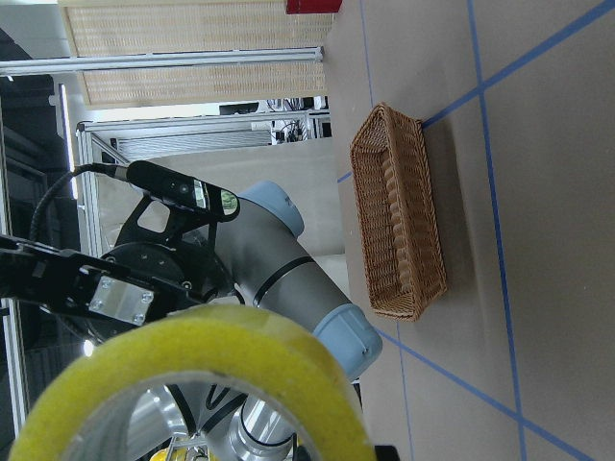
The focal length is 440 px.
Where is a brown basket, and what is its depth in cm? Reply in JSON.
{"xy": [382, 218], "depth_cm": 86.6}
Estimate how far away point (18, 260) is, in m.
0.226
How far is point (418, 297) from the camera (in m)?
0.631
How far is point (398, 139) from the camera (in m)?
0.661
